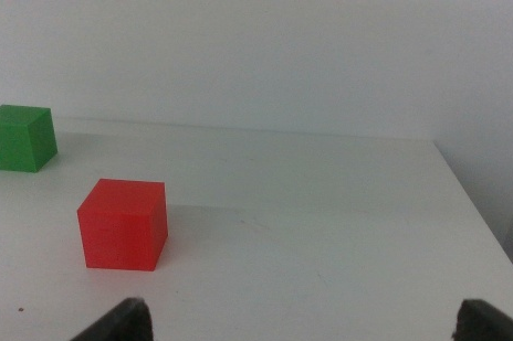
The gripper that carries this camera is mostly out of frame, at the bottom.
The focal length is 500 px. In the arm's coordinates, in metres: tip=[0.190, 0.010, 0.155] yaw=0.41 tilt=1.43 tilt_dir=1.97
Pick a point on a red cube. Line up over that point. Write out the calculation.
Red cube: pixel (124, 224)
Where the gripper would land: below the image
Gap right in the image ≈ -0.111 m
Gap up in the image ≈ 0.215 m
Image right, in the arm's axes = (cos(yaw), sin(yaw)) = (cos(0.41), sin(0.41)) = (0.917, 0.399)
Image up, in the arm's axes = (-sin(yaw), cos(yaw)) = (-0.399, 0.917)
Move = gap right × image right + gap up × image up = -0.111 × (0.917, 0.399) + 0.215 × (-0.399, 0.917) = (-0.188, 0.153) m
Target = tip + move = (0.190, 0.010) + (-0.188, 0.153) = (0.002, 0.163) m
Length of the move = √((-0.188)² + 0.153²) = 0.242 m
Lined up before moving (within 0.02 m)? 0.242 ≥ 0.02, so no
